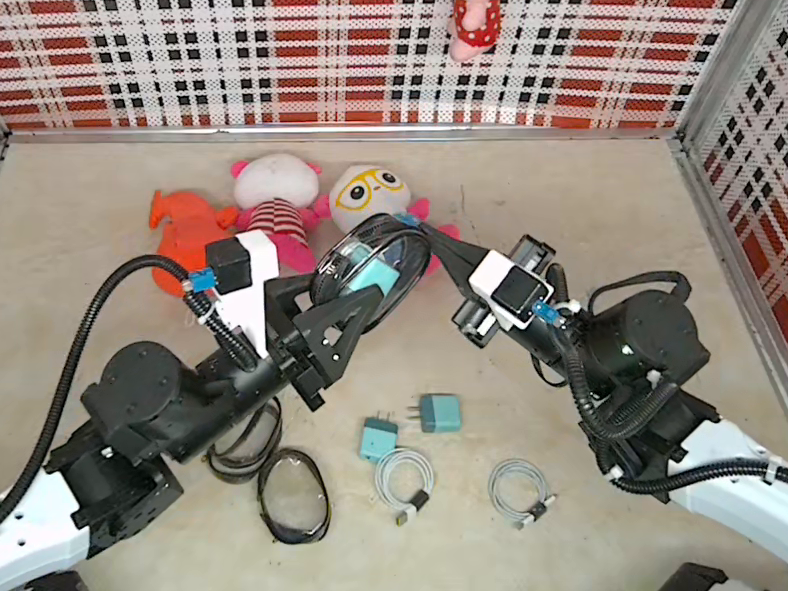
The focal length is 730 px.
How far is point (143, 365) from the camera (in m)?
0.501
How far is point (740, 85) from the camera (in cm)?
114.1
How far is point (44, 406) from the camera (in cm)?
55.9
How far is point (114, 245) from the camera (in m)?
1.093
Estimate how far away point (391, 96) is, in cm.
125.7
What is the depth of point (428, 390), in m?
0.946
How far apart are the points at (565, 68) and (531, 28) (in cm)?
10.5
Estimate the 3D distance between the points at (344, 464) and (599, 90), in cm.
75.5
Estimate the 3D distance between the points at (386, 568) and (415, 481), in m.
0.101
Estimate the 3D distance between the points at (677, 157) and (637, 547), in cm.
66.2
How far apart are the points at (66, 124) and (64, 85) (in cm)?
9.4
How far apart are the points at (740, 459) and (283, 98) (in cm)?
88.8
